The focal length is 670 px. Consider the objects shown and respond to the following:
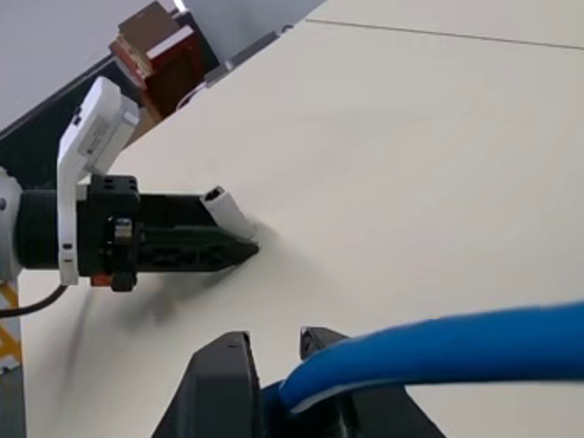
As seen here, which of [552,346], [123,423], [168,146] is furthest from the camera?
[168,146]

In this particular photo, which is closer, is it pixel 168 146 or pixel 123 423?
pixel 123 423

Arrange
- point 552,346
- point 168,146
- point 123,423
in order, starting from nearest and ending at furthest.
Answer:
point 552,346
point 123,423
point 168,146

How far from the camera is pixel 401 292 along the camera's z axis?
30.1 cm

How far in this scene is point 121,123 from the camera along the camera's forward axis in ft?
1.147

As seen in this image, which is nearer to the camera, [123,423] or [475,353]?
[475,353]

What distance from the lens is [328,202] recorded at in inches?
15.46

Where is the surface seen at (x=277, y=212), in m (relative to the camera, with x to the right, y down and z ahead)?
(-0.009, -0.003, 0.409)

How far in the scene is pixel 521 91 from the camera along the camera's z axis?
0.394m

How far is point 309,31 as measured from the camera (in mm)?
679

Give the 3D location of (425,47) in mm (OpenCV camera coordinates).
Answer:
(94, -120, 505)

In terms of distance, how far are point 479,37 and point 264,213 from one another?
0.193 meters

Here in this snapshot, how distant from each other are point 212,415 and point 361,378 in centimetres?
1.6

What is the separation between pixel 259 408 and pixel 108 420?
0.909 ft

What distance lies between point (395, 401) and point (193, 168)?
48.0cm

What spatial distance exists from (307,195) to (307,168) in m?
0.034

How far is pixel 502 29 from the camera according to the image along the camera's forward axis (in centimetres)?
46.8

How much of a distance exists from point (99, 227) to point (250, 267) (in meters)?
0.087

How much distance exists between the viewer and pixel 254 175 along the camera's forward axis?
0.468 meters

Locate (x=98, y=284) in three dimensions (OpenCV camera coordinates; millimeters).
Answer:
(-112, 38, 372)

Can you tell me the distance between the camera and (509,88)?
0.403 metres

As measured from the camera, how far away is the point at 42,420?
1.140 feet
